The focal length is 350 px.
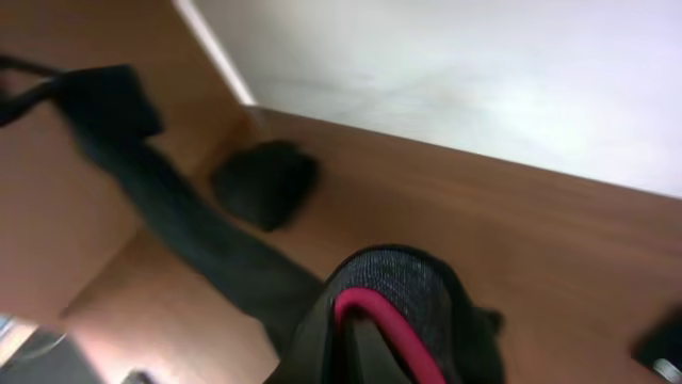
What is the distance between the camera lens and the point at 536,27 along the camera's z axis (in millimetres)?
486

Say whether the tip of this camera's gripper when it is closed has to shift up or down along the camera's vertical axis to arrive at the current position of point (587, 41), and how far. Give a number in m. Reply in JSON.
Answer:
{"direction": "up", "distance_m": 0.238}

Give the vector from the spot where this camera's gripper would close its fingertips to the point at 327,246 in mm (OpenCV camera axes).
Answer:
(-22, 83, 640)

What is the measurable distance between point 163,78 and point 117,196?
13.46 inches

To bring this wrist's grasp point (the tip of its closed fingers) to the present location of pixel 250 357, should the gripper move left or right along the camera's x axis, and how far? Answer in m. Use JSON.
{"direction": "left", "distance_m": 0.162}

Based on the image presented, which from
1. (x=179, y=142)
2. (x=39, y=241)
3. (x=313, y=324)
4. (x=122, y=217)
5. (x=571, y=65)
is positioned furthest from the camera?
(x=179, y=142)

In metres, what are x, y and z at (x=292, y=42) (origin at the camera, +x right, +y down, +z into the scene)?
(-0.106, -0.349, 0.807)

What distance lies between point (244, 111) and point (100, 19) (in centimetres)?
45.6

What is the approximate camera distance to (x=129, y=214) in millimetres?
955

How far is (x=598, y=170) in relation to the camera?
24.16 inches

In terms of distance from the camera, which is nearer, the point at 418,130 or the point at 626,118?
the point at 626,118

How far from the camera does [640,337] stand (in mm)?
477

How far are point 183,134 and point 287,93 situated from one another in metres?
0.33

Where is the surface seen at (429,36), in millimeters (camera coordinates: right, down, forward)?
(159, -266, 594)

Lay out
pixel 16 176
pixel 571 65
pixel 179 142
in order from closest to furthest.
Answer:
1. pixel 571 65
2. pixel 16 176
3. pixel 179 142

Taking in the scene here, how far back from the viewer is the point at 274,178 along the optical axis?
80.2 centimetres

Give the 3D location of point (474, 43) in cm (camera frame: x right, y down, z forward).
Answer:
(22.1, -24.0, 55.6)

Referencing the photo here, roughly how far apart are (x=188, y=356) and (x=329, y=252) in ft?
1.15

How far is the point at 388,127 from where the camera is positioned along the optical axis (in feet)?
2.82

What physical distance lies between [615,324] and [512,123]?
0.36m

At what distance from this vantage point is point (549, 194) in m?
0.64

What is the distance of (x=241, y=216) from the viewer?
80.5 cm

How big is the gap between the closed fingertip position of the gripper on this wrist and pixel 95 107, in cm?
42.7

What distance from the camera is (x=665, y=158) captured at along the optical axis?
53.1cm

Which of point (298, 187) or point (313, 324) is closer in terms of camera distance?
point (313, 324)

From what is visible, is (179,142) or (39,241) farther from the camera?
(179,142)

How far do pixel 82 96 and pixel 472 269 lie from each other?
0.62m
